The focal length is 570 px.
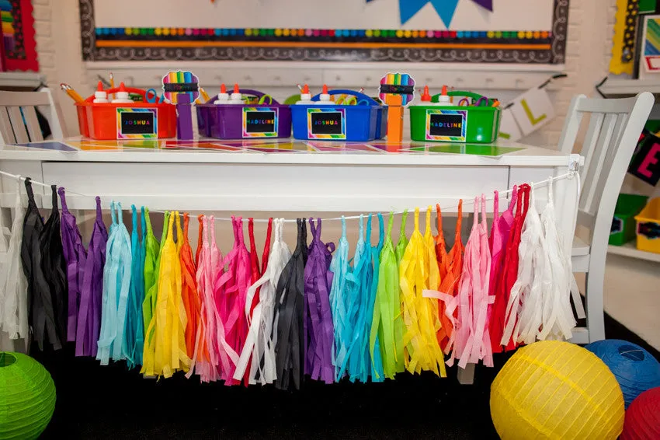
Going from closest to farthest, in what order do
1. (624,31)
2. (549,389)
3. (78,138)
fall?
(549,389)
(78,138)
(624,31)

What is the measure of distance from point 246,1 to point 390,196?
2113 millimetres

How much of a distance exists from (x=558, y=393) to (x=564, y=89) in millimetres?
2446

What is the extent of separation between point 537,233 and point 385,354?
484mm

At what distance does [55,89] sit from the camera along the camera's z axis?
126 inches

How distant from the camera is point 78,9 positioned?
3.16 m

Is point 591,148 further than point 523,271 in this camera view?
Yes

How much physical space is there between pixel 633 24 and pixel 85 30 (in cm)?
298

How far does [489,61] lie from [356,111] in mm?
1812

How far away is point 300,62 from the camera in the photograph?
10.5 ft

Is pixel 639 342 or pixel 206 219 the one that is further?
pixel 639 342

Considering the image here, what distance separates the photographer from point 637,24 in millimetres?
3014

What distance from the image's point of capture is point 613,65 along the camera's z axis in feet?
10.4

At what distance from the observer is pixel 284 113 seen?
1.80 metres

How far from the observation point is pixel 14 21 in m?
2.96

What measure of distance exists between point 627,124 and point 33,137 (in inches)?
87.0

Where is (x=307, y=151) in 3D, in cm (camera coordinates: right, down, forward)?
(-6, -17, 142)

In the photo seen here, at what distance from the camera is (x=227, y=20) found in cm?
315

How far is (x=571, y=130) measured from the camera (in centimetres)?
215

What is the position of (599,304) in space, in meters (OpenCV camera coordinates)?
(0.85, 0.27, 1.81)

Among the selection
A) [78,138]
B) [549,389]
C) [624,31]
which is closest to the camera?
[549,389]

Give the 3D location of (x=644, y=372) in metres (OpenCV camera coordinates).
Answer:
(0.78, 0.38, 1.42)

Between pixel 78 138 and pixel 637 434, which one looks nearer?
pixel 637 434
